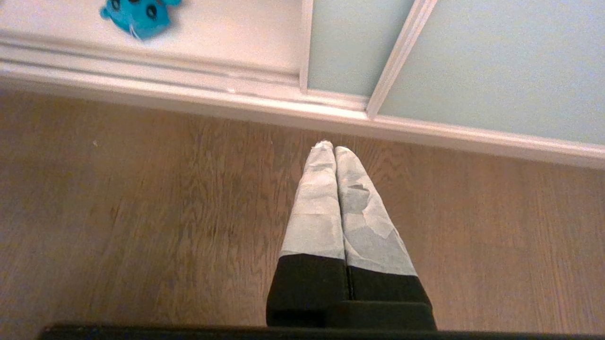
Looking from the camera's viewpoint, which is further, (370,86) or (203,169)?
(203,169)

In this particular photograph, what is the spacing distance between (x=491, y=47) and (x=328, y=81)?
0.286m

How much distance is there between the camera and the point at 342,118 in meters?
0.666

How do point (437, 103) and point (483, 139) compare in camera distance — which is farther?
point (483, 139)

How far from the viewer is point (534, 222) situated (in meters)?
0.686

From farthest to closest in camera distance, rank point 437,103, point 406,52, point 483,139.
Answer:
point 483,139 → point 437,103 → point 406,52

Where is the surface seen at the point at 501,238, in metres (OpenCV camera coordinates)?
(0.440, 0.150, 0.672)

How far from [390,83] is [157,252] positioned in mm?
558

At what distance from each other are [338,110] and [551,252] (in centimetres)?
56.9

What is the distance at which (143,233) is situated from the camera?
0.633m

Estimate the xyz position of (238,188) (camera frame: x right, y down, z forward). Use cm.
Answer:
(-14.1, 3.7, 67.1)

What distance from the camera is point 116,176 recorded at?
0.665 m

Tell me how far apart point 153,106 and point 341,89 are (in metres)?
0.437

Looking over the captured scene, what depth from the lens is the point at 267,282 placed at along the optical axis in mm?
616

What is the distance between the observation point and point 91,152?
0.678 metres

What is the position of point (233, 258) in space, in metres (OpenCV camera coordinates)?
(-0.144, 0.179, 0.627)

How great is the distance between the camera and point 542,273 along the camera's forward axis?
2.152ft

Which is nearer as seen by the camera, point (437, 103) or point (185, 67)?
point (437, 103)

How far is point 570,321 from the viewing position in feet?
2.074

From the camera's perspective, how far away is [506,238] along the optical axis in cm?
67.3

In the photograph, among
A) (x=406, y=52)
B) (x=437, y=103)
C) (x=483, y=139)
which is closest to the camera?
(x=406, y=52)

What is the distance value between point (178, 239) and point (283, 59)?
44.9 cm

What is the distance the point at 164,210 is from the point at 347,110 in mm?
446
